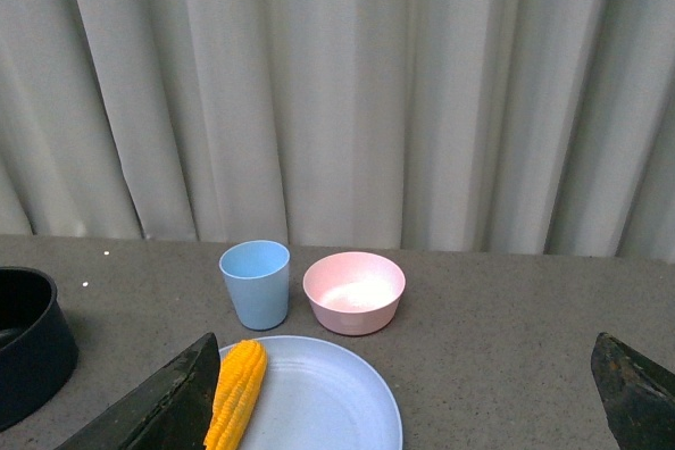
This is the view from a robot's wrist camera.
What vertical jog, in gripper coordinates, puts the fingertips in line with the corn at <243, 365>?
23.5 centimetres down.
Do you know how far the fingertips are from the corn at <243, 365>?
About 34.6 centimetres.
